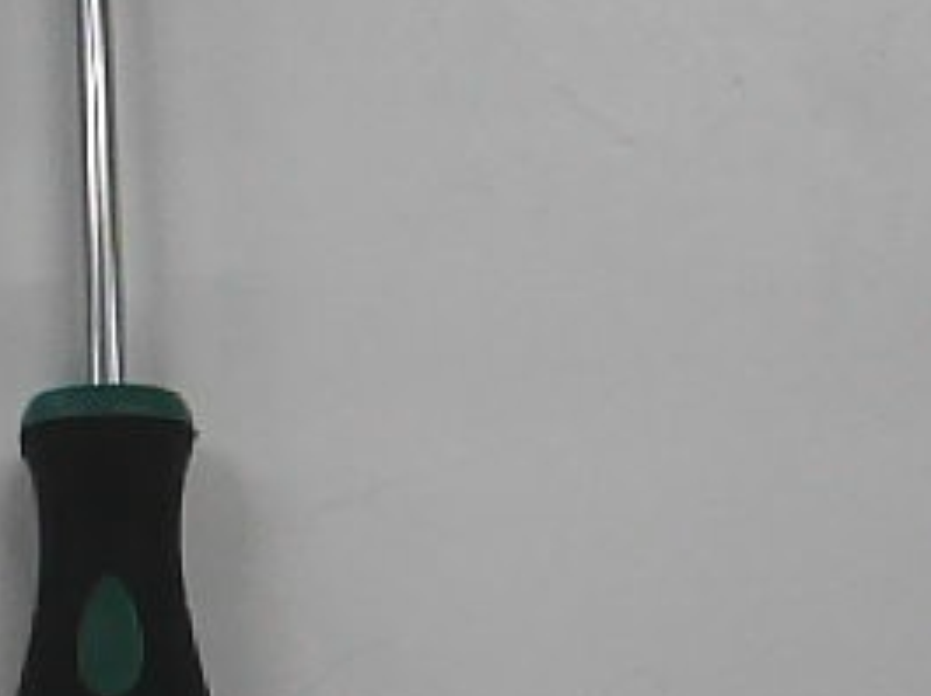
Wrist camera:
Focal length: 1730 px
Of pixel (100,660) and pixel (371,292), pixel (371,292) is lower.
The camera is 26.0 cm above the table.
